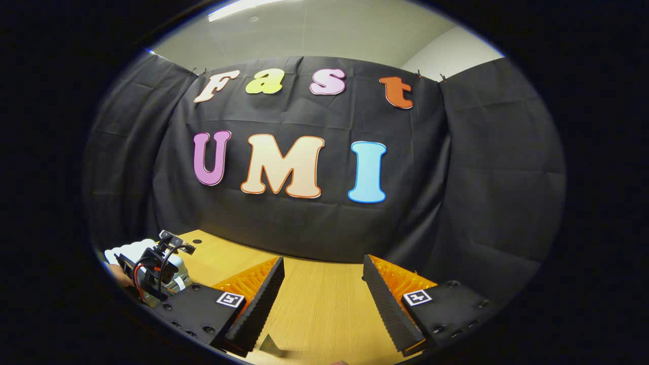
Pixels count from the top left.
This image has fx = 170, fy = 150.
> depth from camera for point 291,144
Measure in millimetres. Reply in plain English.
The distance between the lens and point 291,144 is 737mm.
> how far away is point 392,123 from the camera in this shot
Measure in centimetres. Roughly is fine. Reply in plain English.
The depth of point 392,123 is 74cm.
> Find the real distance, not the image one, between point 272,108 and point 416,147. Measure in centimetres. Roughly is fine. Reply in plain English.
Point 416,147 lies at a distance from point 272,108 of about 80cm.
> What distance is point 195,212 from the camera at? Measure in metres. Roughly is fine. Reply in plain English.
From the viewpoint of this photo, point 195,212 is 0.73m away.
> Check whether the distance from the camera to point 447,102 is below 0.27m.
No.
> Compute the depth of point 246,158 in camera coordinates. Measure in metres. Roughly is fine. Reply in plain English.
Looking through the camera, point 246,158 is about 0.71m away.
